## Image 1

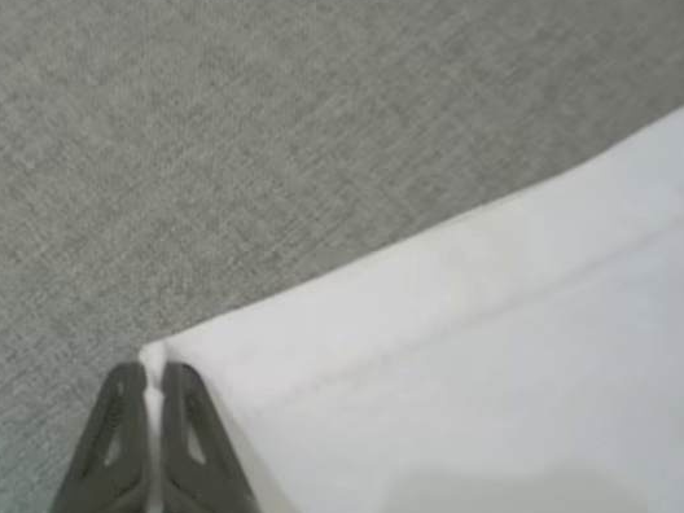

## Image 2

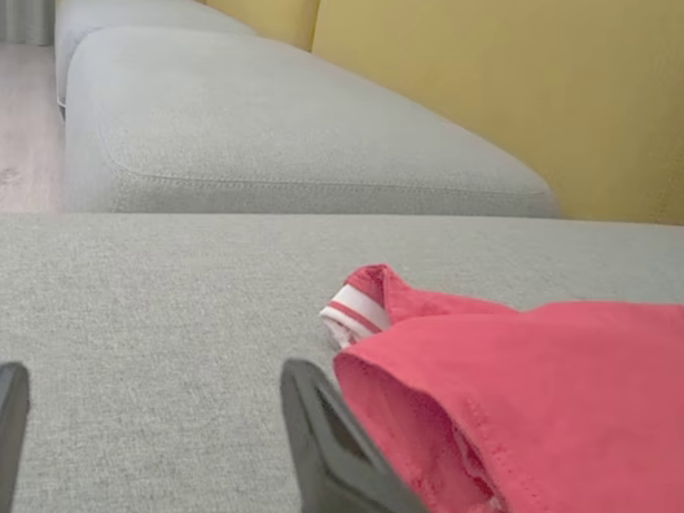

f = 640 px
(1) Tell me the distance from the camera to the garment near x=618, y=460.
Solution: 213 mm.
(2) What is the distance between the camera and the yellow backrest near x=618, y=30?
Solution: 852 mm.
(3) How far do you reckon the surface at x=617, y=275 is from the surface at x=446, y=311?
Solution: 212 mm.
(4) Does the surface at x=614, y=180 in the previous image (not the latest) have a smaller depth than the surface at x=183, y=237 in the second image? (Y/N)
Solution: Y.
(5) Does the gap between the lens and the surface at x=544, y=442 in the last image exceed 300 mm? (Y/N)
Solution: N.
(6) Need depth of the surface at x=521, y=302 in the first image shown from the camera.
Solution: 123 mm.
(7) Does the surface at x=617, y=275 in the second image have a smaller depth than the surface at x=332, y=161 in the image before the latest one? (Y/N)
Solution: N.
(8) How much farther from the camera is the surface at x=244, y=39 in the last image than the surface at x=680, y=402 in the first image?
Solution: 1277 mm.
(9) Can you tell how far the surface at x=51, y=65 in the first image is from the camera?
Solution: 113 mm.
